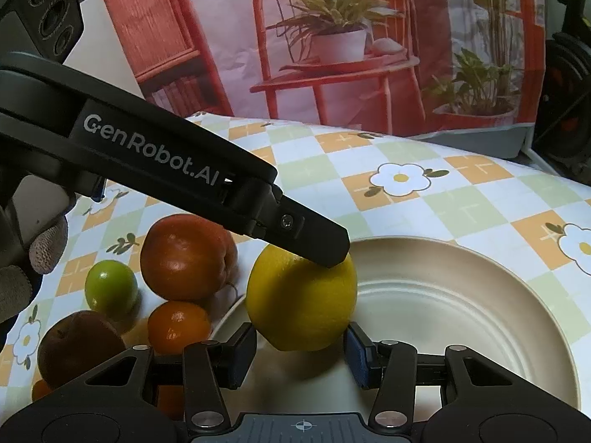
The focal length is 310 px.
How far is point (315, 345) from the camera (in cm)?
13.4
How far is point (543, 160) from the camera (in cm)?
87.3
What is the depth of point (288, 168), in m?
0.32
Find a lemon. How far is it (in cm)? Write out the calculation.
Location: (301, 297)
Edges: (246, 294), (354, 307)
Apparent span = √((354 - 246)² + (307 - 294)²) = 109 px
Real span ≈ 4.8 cm
Distance = focal length × real span / apparent span = 310 × 4.8 / 109 = 13.7 cm
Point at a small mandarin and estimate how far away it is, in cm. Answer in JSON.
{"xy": [179, 324], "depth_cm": 17.6}
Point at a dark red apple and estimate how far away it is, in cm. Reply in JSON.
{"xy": [78, 351], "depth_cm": 14.5}
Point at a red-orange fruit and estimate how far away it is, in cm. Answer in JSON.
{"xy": [187, 255], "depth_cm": 18.4}
